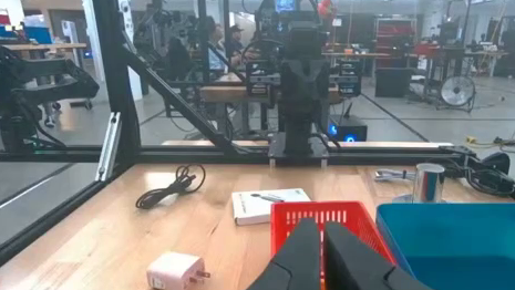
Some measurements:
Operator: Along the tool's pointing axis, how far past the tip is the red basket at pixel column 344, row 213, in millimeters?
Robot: 316 millimeters more.
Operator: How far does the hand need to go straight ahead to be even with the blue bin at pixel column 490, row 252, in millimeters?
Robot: I'd say 285 millimeters.
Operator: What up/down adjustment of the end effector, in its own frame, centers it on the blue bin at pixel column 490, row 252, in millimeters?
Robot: The gripper's vertical error to the blue bin at pixel column 490, row 252, expressed in its own frame, is 174 millimeters down.
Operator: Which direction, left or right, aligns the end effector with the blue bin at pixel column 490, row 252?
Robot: The blue bin at pixel column 490, row 252? right.
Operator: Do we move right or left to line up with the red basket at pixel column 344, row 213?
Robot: For the red basket at pixel column 344, row 213, it's right.
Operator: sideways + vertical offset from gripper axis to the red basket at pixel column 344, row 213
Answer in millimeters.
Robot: You'd move 53 millimeters to the right and 134 millimeters down.
